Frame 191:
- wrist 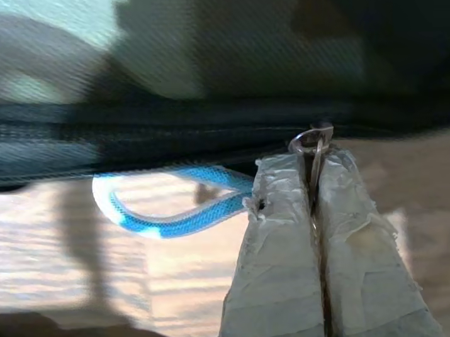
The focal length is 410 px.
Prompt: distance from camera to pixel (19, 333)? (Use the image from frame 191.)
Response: Approx. 13.7 in.

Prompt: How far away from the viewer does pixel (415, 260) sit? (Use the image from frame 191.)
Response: Approx. 13.5 in.

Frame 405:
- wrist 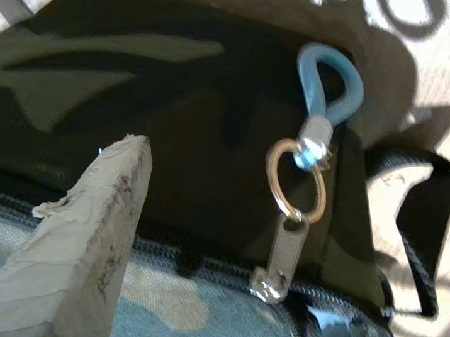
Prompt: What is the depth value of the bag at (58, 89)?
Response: Approx. 6.8 in.

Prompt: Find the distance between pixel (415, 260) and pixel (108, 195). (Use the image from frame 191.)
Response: Approx. 10.4 in.

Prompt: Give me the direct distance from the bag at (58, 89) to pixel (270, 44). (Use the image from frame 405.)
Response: Approx. 4.5 in.

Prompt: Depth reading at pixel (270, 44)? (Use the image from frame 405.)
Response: Approx. 9.0 in.

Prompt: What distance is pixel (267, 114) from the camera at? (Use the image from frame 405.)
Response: Approx. 7.2 in.

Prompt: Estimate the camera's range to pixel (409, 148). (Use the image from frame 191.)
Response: Approx. 11.5 in.

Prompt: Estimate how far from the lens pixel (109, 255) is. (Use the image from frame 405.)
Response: Approx. 3.5 in.

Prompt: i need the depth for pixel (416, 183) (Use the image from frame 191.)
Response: Approx. 12.1 in.

